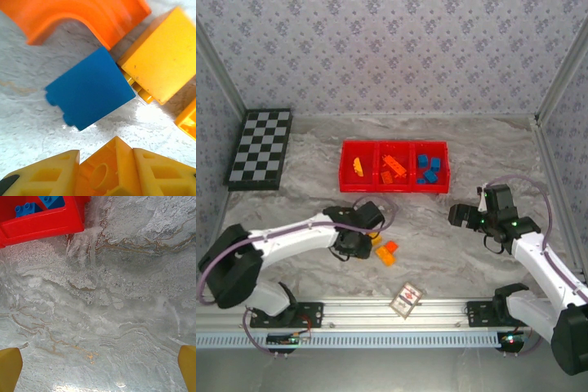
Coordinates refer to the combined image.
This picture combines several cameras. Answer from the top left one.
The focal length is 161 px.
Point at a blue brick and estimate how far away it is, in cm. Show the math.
Location: (90, 87)
Opposite edges: (61, 109), (119, 70)
Size in pixels = sqrt((119 - 61)**2 + (109 - 70)**2) = 70 px
True size ~ 3.8 cm
Distance = focal length * true size / size in pixels = 161 * 3.8 / 70 = 8.7 cm
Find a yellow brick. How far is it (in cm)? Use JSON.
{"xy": [166, 55], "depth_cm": 8.0}
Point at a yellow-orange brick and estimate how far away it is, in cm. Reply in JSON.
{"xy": [106, 171], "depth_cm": 7.4}
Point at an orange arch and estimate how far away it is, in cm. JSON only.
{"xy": [81, 16], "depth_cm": 8.9}
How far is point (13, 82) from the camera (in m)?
0.12
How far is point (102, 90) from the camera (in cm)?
8.4
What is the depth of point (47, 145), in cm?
13.0
